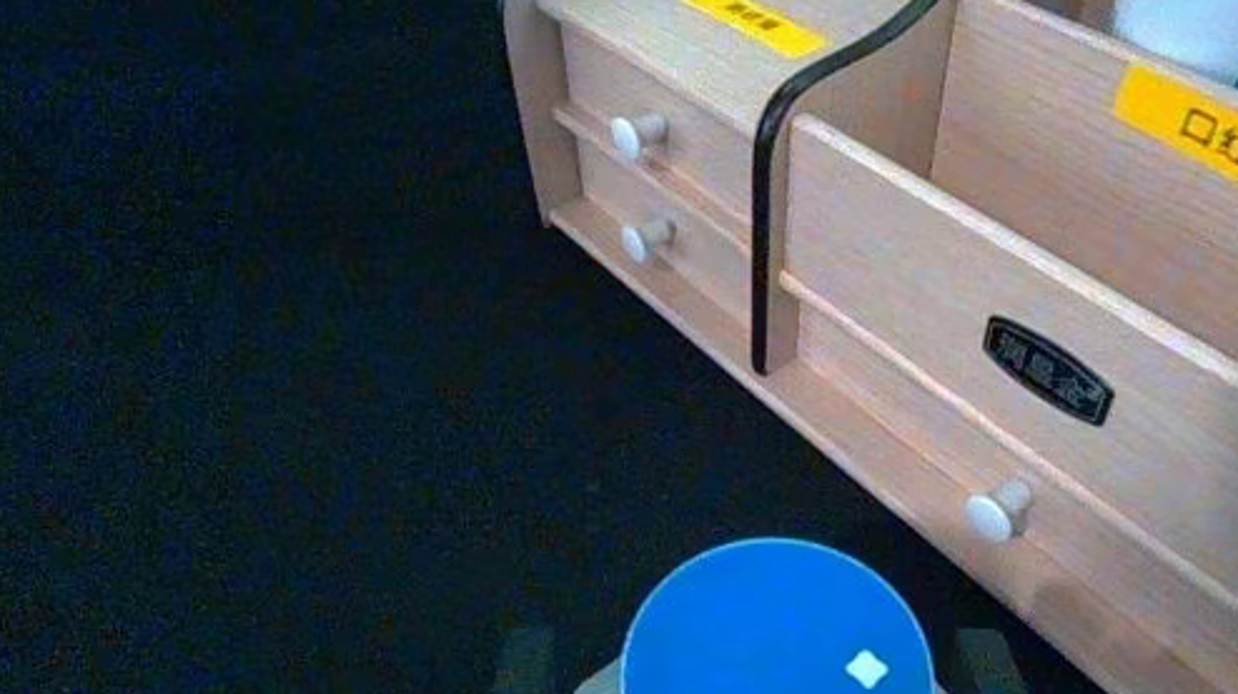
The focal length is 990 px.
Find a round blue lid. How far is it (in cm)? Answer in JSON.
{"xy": [778, 685], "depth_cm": 16.8}
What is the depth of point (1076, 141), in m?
0.236
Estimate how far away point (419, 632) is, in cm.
24.0
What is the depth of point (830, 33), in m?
0.271
